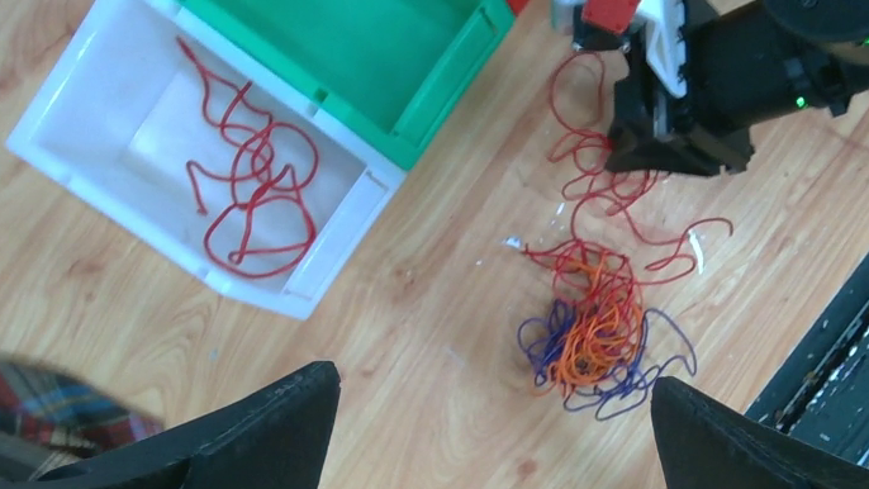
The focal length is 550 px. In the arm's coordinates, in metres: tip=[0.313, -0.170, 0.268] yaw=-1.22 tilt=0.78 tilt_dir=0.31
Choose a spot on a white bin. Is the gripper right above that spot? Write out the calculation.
White bin: at (110, 133)
Going straight down, the gripper lands at: (485, 303)
Error right in the picture ≈ -0.244 m
Error up in the picture ≈ 0.111 m
Picture right, in the arm's axes = (cos(yaw), sin(yaw)) = (cos(-1.22), sin(-1.22)) = (0.344, -0.939)
Picture up, in the arm's axes = (-sin(yaw), cos(yaw)) = (0.939, 0.344)
Move = error right · picture right + error up · picture up = -0.244 · (0.344, -0.939) + 0.111 · (0.939, 0.344) = (0.020, 0.267) m
Target = tip + move = (0.313, -0.170) + (0.020, 0.267) = (0.333, 0.097) m
Distance to move = √(0.020² + 0.267²) = 0.268 m
Lined up (within 0.02 m)? 0.268 ≥ 0.02, so no
